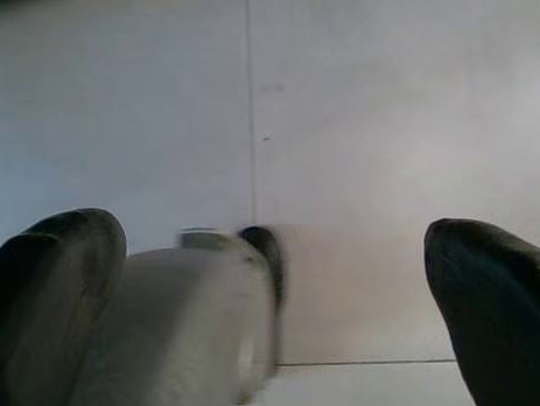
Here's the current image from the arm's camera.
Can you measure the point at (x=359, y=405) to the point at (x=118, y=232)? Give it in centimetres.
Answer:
~60.0 centimetres
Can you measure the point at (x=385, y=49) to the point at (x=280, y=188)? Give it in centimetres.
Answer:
~22.0 centimetres
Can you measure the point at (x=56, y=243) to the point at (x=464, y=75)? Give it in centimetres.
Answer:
~62.0 centimetres
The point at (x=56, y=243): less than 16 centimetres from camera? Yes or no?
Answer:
Yes
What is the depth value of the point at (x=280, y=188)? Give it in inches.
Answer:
The point at (x=280, y=188) sits about 24.5 inches away.
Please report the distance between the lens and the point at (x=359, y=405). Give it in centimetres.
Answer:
62.2 centimetres, roughly.
